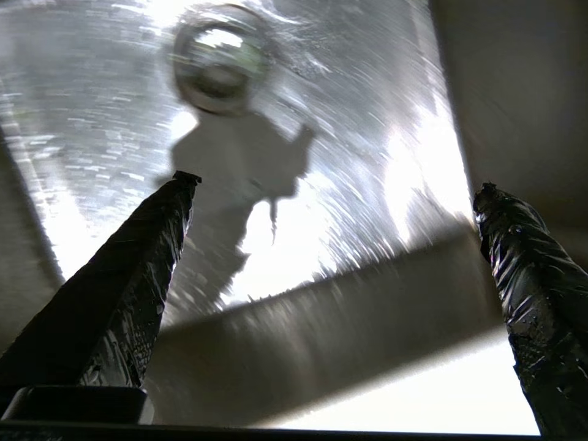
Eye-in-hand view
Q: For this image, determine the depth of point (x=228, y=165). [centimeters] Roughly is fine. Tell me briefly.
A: Point (x=228, y=165) appears at a camera distance of 46cm.
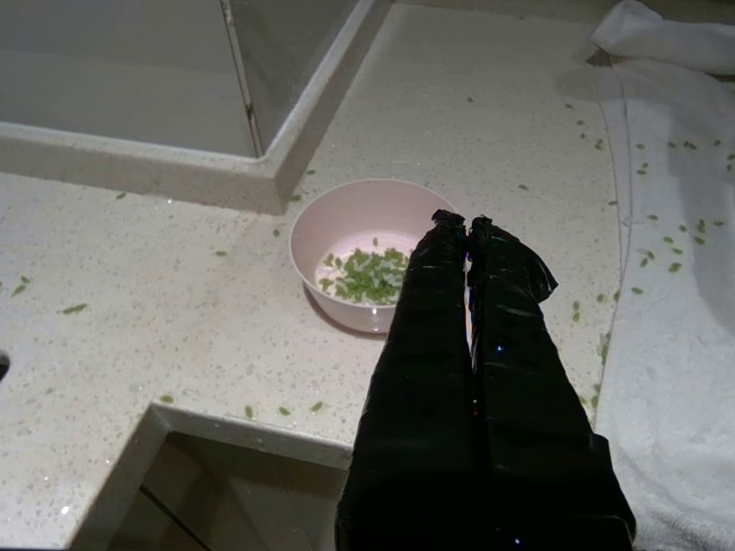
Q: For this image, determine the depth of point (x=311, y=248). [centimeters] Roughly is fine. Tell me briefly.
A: Point (x=311, y=248) appears at a camera distance of 40cm.
